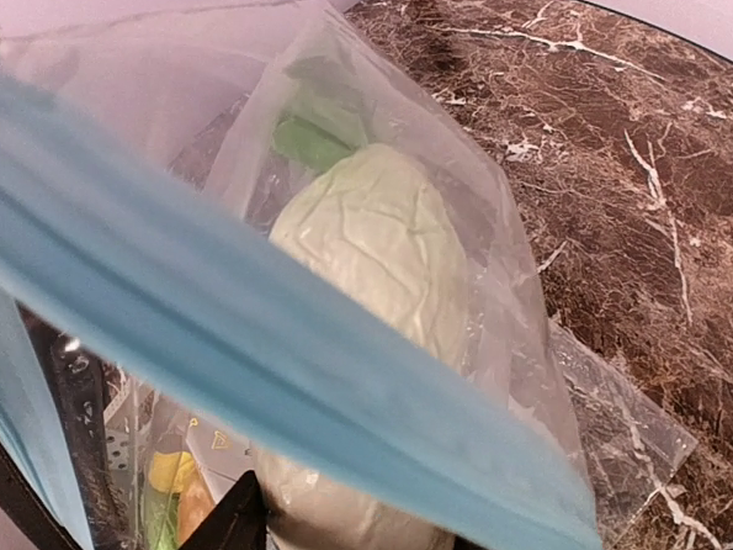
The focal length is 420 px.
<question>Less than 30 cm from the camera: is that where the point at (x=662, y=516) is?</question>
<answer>Yes</answer>
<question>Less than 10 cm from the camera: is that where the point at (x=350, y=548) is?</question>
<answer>Yes</answer>
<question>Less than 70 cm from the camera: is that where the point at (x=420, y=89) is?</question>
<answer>Yes</answer>
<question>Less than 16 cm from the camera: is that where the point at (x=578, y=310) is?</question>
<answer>No</answer>
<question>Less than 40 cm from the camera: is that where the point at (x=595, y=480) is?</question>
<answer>Yes</answer>
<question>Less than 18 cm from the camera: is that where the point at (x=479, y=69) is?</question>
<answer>No</answer>
